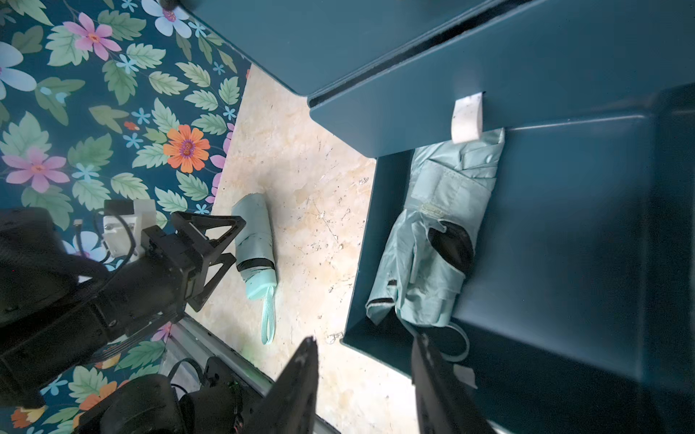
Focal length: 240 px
How far laterally do the gripper fingers have to travel to be aligned with the umbrella near 254,240?
Left by 157 mm.
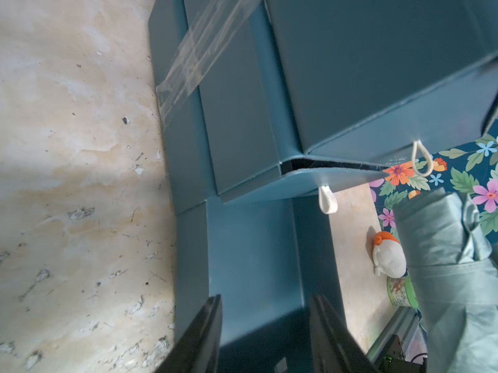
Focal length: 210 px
How far laterally do the gripper fingers have to travel to be aligned with the teal drawer near 256,252?
Left by 17 mm.
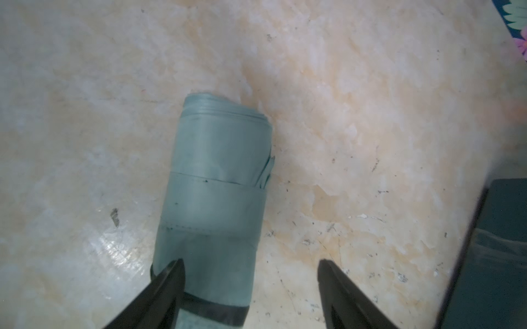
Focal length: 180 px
How far laterally do the gripper fingers have to travel to be aligned with the folded mint-green umbrella near 217,185?
Left by 23 mm.
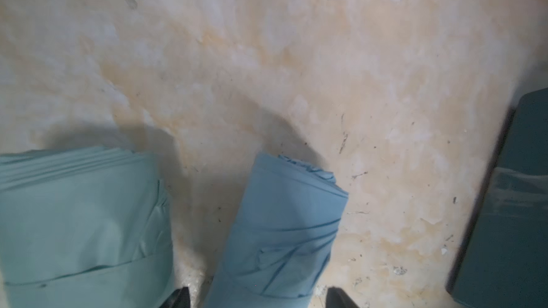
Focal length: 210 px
How far laterally do the gripper fingers have to travel to be aligned with the green umbrella near 78,236?
Left by 85 mm.
